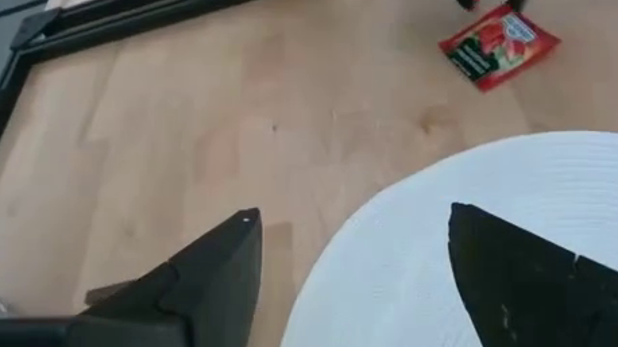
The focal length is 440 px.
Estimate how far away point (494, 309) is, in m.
0.083
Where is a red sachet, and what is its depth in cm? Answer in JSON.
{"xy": [498, 45], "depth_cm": 36.0}
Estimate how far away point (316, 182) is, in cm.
34.3
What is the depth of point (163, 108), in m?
0.439
